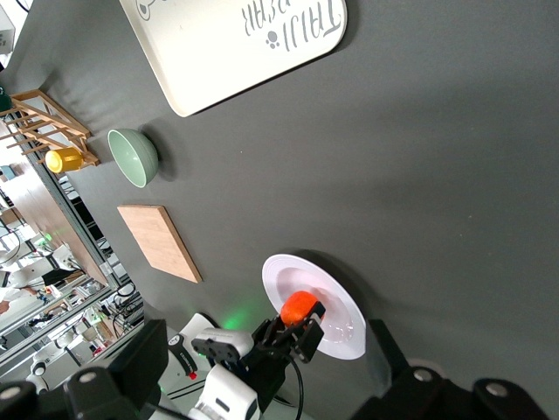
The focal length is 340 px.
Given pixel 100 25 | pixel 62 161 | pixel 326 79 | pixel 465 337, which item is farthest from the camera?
pixel 62 161

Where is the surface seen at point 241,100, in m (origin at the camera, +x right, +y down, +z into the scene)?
(-0.059, -0.157, 0.478)

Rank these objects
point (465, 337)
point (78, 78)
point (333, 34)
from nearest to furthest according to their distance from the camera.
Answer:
point (333, 34) → point (465, 337) → point (78, 78)

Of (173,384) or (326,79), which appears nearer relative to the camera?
(326,79)

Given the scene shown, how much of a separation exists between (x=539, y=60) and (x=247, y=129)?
35.2 centimetres

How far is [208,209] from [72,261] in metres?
2.385

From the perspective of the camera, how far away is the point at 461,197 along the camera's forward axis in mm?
337

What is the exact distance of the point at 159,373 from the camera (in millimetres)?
141

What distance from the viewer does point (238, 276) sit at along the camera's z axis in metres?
0.778

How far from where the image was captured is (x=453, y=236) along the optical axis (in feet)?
1.196

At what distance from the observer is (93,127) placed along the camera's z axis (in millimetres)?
926

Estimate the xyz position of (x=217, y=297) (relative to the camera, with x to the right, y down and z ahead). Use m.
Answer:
(-0.183, 0.239, 0.940)

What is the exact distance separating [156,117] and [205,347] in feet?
1.443

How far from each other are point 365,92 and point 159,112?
445 mm

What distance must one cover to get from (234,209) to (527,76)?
48.7cm

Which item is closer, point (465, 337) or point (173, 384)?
point (465, 337)

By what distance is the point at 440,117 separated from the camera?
312mm

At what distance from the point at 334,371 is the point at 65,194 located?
1939mm

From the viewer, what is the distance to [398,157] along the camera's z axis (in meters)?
0.361

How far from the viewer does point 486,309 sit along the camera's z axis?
0.382 meters

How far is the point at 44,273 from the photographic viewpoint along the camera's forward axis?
2490mm

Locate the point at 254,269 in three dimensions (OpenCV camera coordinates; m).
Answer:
(-0.059, 0.123, 0.710)

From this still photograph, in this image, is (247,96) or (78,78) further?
(78,78)
